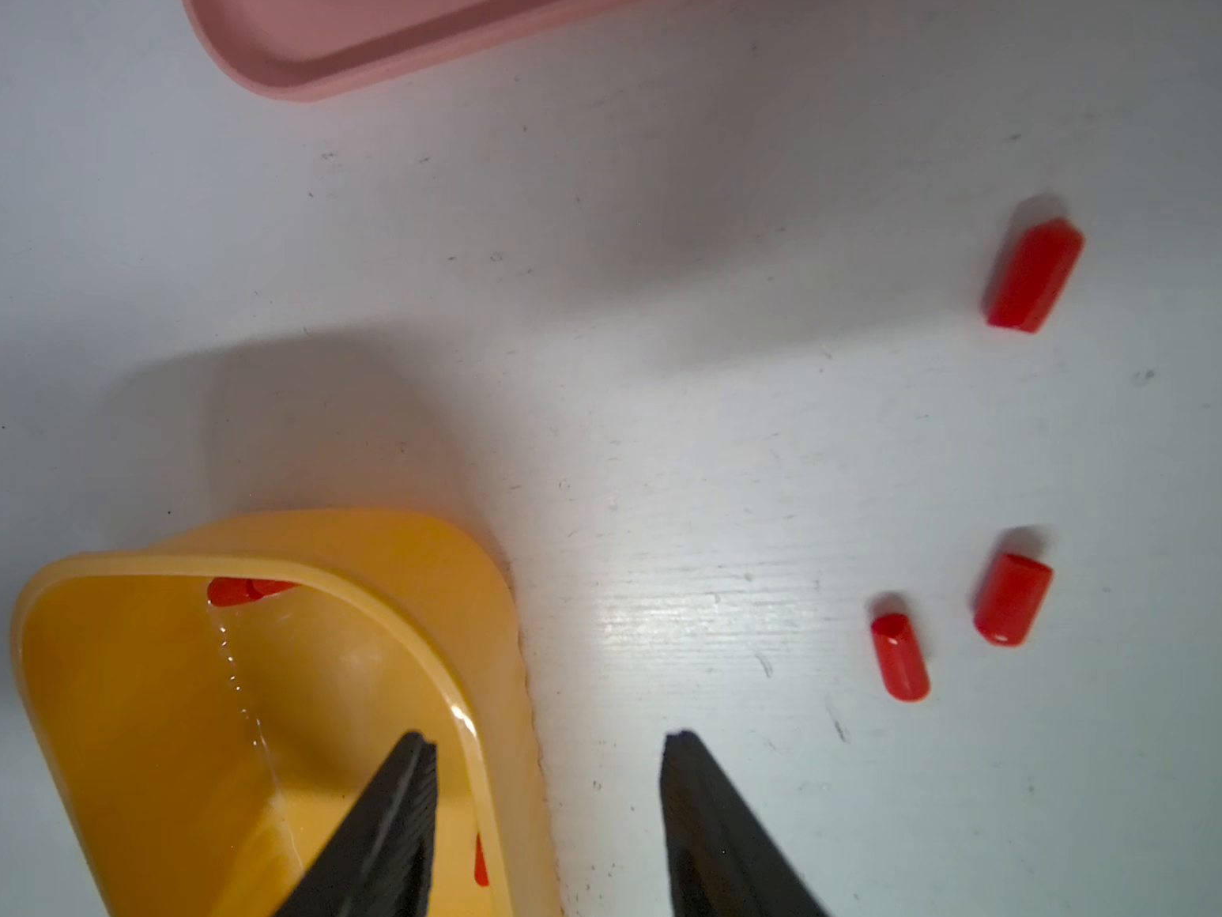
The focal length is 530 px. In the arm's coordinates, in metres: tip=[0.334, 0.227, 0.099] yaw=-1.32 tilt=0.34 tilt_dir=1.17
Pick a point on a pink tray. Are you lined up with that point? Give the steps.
Pink tray: pixel (306, 43)
Spot straight below the gripper: (613, 550)
Gap right in the image ~ -0.096 m
Gap up in the image ~ 0.143 m
Image right, in the arm's axes = (cos(yaw), sin(yaw)) = (cos(-1.32), sin(-1.32)) = (0.248, -0.969)
Image up, in the arm's axes = (-sin(yaw), cos(yaw)) = (0.969, 0.248)
Move = gap right * image right + gap up * image up = -0.096 * (0.248, -0.969) + 0.143 * (0.969, 0.248) = (0.115, 0.128) m
New position = tip + move = (0.334, 0.227) + (0.115, 0.128) = (0.449, 0.355) m
Length of the move = sqrt(0.115**2 + 0.128**2) = 0.172 m
Lined up (within 0.02 m)? 0.172 >= 0.02, so no
